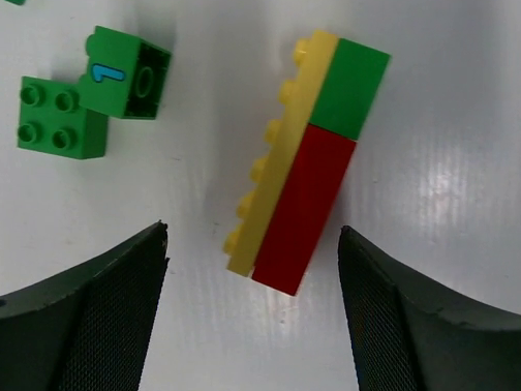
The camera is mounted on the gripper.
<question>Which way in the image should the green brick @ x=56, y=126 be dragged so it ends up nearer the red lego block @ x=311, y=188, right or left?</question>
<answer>right</answer>
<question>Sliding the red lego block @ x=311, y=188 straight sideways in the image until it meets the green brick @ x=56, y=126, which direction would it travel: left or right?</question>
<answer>left</answer>
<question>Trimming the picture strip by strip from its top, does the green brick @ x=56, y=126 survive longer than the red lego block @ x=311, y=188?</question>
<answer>no</answer>
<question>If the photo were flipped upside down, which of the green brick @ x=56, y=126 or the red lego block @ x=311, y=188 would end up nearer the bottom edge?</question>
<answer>the green brick</answer>
